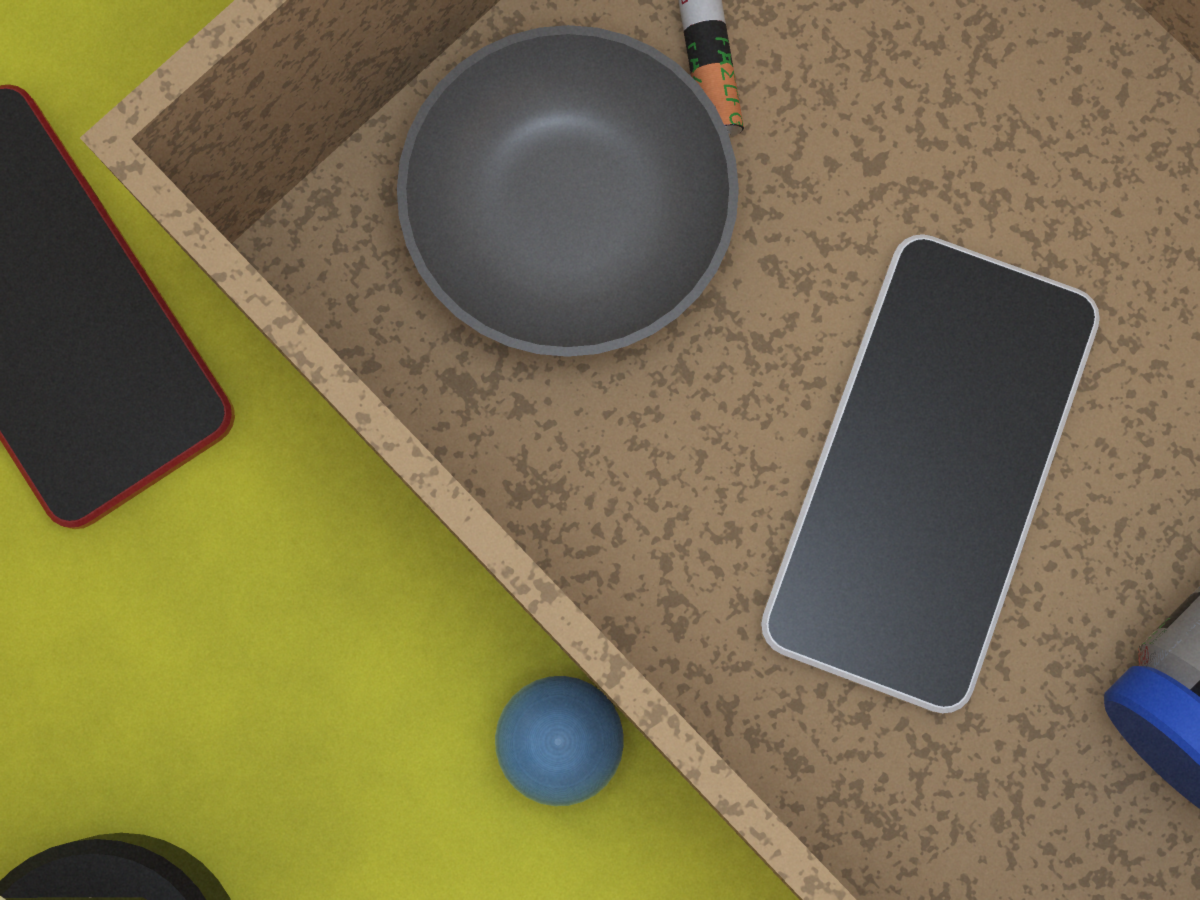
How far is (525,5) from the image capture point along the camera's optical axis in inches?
23.59

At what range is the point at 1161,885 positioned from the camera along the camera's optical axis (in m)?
0.56

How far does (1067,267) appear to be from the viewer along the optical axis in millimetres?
586

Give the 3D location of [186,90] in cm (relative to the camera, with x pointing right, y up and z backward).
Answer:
(-11.1, 9.6, -47.4)

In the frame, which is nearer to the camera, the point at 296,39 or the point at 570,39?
the point at 296,39

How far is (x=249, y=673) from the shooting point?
570 millimetres

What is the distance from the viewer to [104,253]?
22.90 inches

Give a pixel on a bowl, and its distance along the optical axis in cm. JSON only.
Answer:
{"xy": [567, 190], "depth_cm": 58.6}

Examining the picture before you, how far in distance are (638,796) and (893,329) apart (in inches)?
6.74

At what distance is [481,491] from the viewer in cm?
57.6

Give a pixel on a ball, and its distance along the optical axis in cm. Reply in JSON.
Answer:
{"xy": [559, 741], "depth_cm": 52.8}

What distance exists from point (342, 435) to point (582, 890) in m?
0.17

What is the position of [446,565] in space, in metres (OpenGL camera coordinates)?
(-0.050, -0.037, -0.575)

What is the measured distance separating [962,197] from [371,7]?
0.20 metres

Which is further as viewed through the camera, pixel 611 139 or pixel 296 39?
pixel 611 139

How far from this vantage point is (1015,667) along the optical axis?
567mm

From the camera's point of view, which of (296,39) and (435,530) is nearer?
(296,39)

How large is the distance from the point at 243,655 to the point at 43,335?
0.12m

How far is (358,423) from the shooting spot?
1.510 feet
